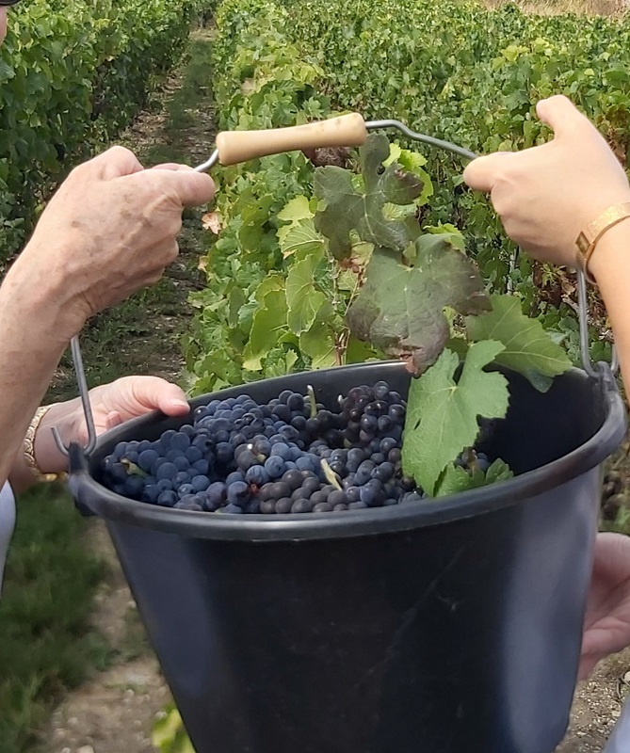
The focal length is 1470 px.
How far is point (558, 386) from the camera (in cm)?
96.5
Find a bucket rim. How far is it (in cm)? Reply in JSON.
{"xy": [355, 519], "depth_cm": 78.0}
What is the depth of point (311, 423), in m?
0.981
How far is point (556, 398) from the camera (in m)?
0.967
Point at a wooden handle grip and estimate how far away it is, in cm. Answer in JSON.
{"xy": [290, 138], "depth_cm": 89.3}
